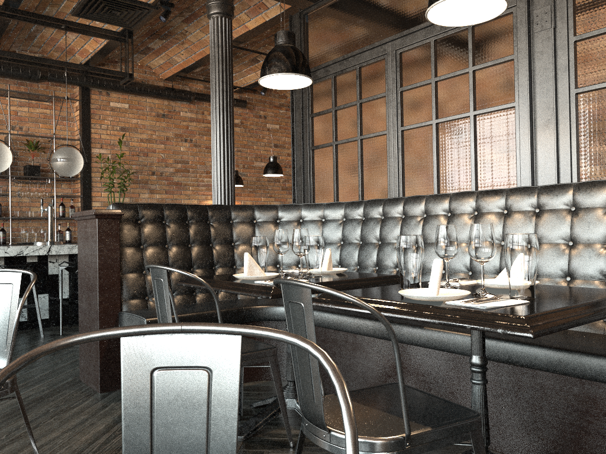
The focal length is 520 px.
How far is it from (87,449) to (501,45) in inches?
130

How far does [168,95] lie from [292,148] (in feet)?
13.1

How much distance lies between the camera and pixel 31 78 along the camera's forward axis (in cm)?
702

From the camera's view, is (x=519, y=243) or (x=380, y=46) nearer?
(x=519, y=243)

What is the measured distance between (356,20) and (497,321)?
3.63m

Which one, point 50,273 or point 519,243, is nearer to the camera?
point 519,243

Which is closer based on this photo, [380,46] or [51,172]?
[380,46]

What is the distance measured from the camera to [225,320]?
131 inches

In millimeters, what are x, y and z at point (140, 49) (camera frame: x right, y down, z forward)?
(-2358, -2582, 7619)

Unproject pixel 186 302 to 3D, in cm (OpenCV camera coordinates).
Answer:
(-81, 53, 365)

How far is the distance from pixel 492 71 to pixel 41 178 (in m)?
6.26

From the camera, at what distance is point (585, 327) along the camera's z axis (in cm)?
243

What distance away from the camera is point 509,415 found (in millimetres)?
2266

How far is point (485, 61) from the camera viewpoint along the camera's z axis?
3.47 m

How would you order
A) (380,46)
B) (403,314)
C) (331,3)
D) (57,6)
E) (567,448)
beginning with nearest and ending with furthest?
(403,314)
(567,448)
(380,46)
(331,3)
(57,6)

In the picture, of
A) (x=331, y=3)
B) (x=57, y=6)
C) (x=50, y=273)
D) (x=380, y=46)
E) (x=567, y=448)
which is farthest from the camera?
(x=57, y=6)

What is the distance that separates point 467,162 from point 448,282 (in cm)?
180

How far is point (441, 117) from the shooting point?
3746 millimetres

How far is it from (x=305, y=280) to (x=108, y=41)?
5680 mm

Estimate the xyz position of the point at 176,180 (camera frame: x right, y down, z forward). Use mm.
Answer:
(-2060, -767, 8558)

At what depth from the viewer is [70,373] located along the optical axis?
3.78 m

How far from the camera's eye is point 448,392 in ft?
8.24

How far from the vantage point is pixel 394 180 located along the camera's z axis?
160 inches
